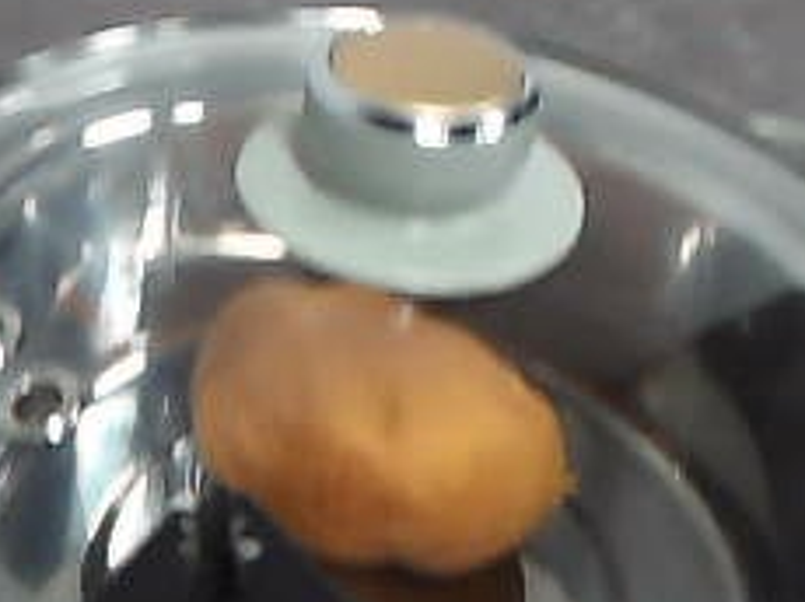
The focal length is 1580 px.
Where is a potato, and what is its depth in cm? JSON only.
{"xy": [379, 421], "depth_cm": 36.1}
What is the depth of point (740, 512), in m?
0.395
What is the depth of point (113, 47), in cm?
41.2
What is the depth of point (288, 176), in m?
0.318
